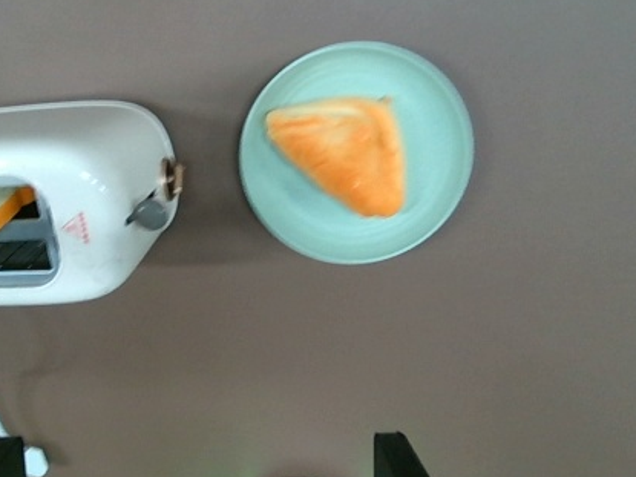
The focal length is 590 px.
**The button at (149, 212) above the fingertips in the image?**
Yes.

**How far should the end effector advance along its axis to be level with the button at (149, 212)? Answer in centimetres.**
28.2cm or so.

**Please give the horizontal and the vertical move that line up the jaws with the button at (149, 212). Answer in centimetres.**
Translate 6.0cm to the left and 2.8cm up.

